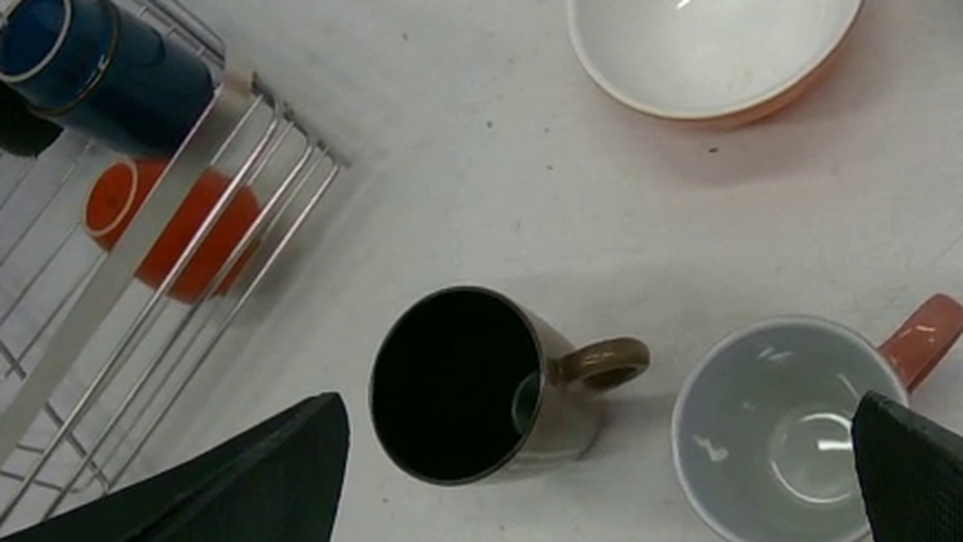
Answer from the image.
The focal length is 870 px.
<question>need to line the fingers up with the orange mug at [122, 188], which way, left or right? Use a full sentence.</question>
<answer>Relative to the gripper, the orange mug at [122, 188] is on the left.</answer>
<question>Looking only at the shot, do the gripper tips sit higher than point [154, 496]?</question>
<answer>Yes.</answer>
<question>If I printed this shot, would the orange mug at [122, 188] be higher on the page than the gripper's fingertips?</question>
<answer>Yes.</answer>
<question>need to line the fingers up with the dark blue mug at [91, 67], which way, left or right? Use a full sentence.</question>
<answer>Relative to the gripper, the dark blue mug at [91, 67] is on the left.</answer>
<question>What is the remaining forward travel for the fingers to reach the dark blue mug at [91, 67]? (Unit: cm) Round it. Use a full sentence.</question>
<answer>Along where the gripper points, the separation between its tips and the dark blue mug at [91, 67] is 24 cm.</answer>
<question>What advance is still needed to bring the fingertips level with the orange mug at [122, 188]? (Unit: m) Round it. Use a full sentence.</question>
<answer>The forward distance from the fingertips along the approach axis to the orange mug at [122, 188] is 0.19 m.</answer>
